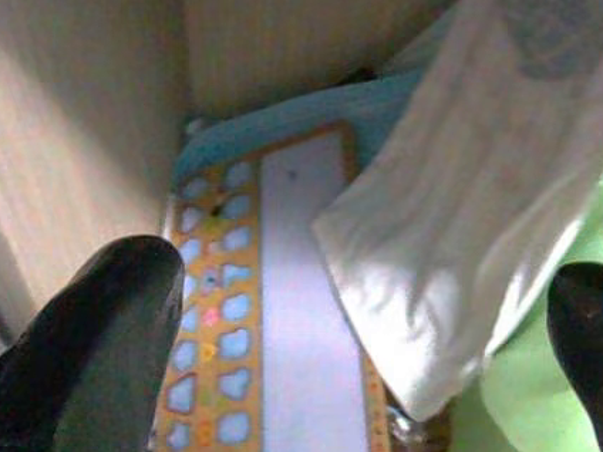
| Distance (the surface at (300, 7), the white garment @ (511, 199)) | 296 millimetres |
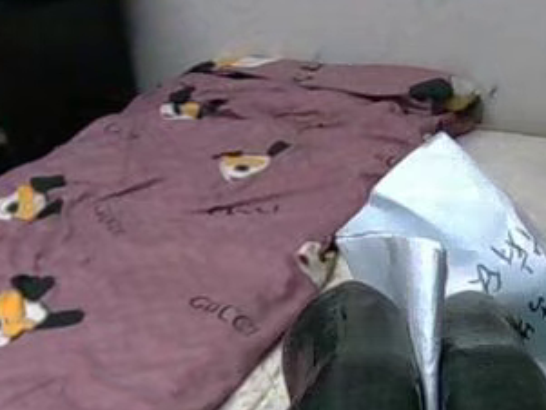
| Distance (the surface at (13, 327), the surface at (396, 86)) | 763 millimetres |
